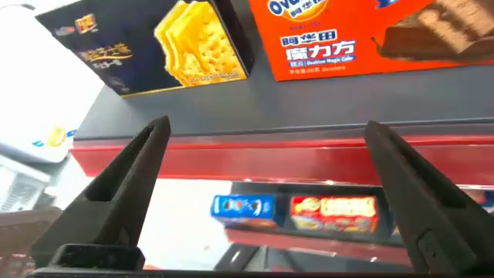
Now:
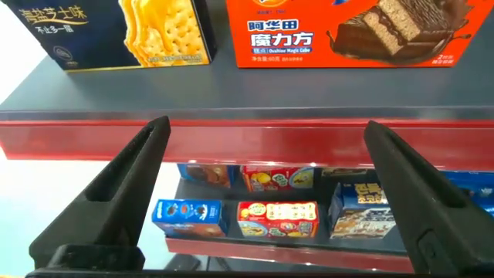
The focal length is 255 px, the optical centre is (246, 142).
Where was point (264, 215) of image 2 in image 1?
[318, 210]
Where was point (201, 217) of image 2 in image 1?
[254, 212]
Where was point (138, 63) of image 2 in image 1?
[180, 84]
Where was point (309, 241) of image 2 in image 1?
[369, 237]
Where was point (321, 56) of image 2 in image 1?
[367, 63]
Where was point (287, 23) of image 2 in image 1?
[324, 34]
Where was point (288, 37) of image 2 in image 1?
[326, 48]
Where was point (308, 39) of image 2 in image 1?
[350, 47]
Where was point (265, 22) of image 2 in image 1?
[300, 36]
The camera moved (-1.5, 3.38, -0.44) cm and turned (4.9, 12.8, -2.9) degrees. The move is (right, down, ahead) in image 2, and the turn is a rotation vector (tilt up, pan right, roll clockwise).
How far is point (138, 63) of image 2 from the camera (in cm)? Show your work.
Match in image 1: (180, 84)
Lens distortion: small
Corrected for the turn = (180, 84) rotated by (-4.9, -12.8, 2.9) degrees = (119, 98)
Shift in y = 98 - 63 = 35 px
Pixels from centre = 98 - 142 = -44 px
Depth = (focal length * move down - pixels from centre * move ahead) / shift = (255 * 3.38 - (-44) * (-0.44)) / 35 = (861.9 - 19.36) / 35 = 842.54 / 35 = 24.1 cm
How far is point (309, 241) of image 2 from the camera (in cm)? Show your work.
Match in image 1: (369, 237)
Lens distortion: small
Corrected for the turn = (369, 237) rotated by (-4.9, -12.8, 2.9) degrees = (303, 259)
Shift in y = 259 - 241 = 18 px
Pixels from centre = 259 - 142 = 117 px
Depth = (focal length * move down - pixels from centre * move ahead) / shift = (255 * 3.38 - 117 * (-0.44)) / 18 = (861.9 - (-51.48)) / 18 = 913.38 / 18 = 50.7 cm
